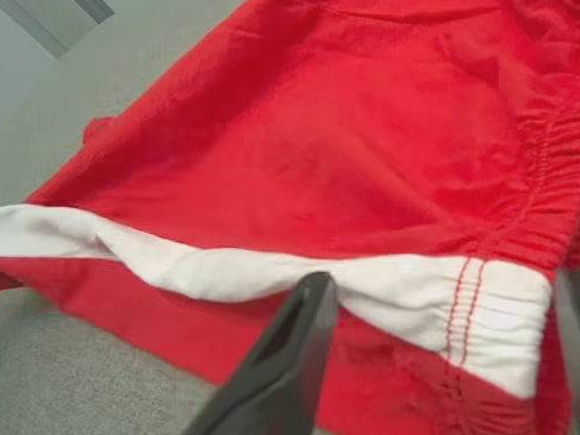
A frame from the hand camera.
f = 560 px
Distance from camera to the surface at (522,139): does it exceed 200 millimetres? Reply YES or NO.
NO.
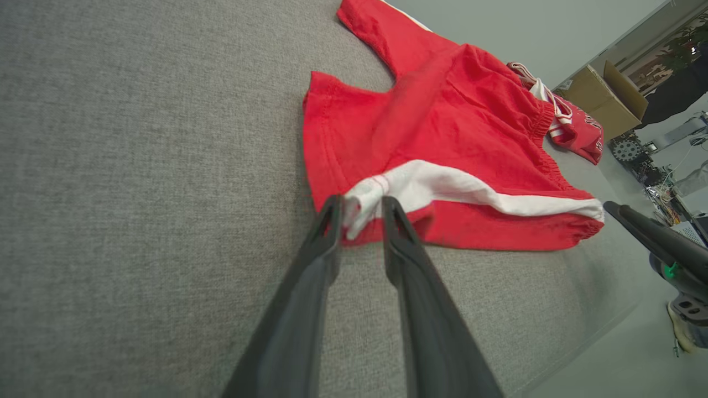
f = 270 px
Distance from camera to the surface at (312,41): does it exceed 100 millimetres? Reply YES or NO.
YES.
